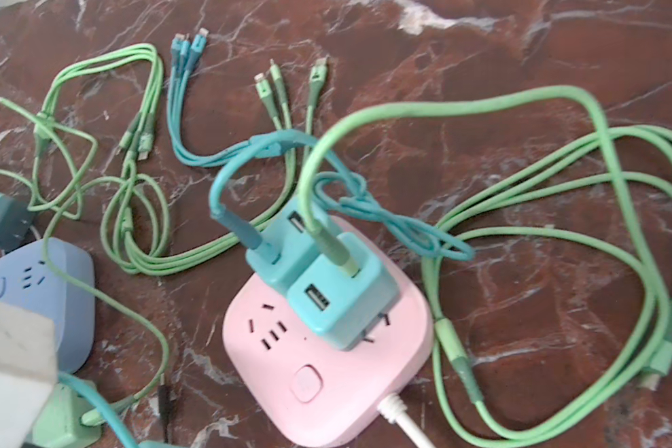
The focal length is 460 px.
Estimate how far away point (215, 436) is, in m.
0.280
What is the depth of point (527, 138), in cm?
25.7
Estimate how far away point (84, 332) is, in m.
0.333
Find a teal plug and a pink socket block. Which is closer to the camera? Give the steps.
Teal plug: at (338, 302), depth ≈ 18.9 cm
Pink socket block: at (320, 387), depth ≈ 23.0 cm
Comparison: 18.9 < 23.0
Closer to the camera: teal plug
